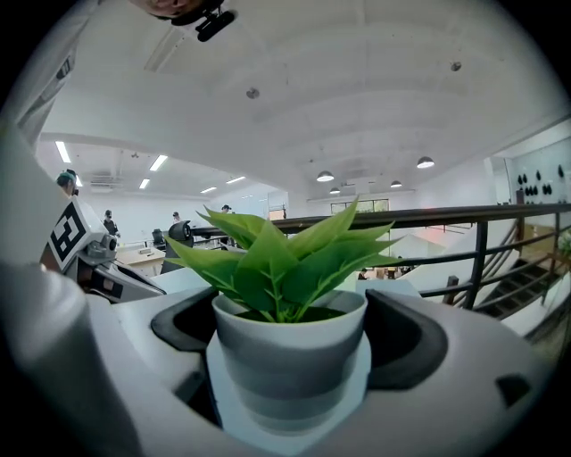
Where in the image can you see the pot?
[286,344]

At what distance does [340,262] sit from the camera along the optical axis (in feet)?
0.249

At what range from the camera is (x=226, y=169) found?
98.35 inches

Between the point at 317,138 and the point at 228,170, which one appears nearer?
the point at 228,170

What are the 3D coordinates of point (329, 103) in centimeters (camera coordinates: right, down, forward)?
(87.0, -273.9, 237.0)

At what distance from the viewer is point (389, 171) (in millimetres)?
5019

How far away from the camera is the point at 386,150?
3736 mm

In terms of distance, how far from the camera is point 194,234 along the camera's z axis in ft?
3.311

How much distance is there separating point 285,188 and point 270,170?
1.102m

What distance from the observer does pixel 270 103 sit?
236.7cm

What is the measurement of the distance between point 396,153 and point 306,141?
3.331 metres

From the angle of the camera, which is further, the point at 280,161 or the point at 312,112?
the point at 280,161

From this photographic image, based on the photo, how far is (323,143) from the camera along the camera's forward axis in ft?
12.508

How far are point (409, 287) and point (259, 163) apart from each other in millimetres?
3775

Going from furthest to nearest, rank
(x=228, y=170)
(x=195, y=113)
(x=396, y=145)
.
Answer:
(x=396, y=145) > (x=228, y=170) > (x=195, y=113)

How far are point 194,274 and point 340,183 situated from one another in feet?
21.957

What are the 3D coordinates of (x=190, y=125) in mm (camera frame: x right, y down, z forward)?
(-1657, -1640, 1597)

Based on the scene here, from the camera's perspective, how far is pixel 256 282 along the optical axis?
74 mm
